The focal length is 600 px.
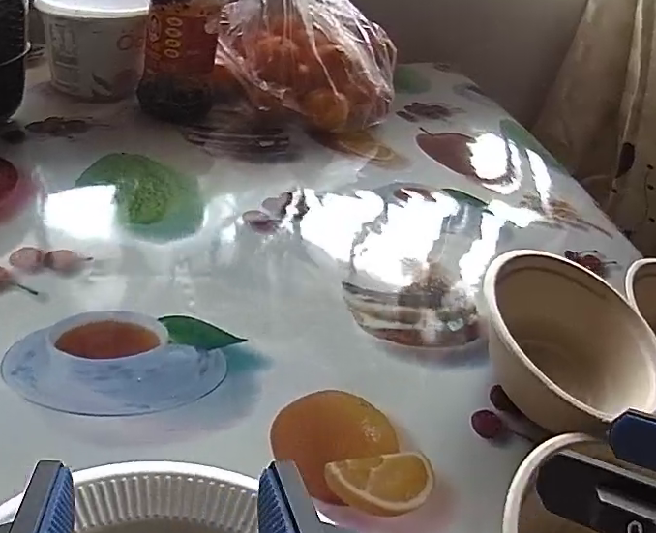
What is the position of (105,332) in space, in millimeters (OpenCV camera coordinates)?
(-112, 33, 284)

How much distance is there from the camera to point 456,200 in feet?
1.615

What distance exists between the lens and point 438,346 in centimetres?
34.6

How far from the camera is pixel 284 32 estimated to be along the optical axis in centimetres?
49.8

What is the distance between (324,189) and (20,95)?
0.249m

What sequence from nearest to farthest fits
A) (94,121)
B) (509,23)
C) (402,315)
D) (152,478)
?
1. (152,478)
2. (402,315)
3. (94,121)
4. (509,23)

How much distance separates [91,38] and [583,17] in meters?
0.686

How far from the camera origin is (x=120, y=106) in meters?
0.483

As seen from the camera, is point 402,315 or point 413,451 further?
point 402,315

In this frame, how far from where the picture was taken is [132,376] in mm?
268

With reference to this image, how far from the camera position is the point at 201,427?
0.849ft

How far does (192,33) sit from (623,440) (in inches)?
15.78

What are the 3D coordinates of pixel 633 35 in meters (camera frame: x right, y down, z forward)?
(0.444, -0.318, 0.707)

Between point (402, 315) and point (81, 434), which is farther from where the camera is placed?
point (402, 315)

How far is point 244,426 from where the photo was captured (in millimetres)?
266

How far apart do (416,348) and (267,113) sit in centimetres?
26.5

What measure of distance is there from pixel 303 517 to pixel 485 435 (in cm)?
22.9

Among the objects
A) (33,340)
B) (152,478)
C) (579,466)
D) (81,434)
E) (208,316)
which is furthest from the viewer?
(208,316)

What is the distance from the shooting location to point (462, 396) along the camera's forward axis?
32.0 centimetres

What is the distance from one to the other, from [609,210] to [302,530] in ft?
2.244

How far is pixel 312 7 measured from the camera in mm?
514

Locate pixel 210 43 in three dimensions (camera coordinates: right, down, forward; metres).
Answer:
(-0.086, -0.182, 0.451)

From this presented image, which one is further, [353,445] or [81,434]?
[353,445]
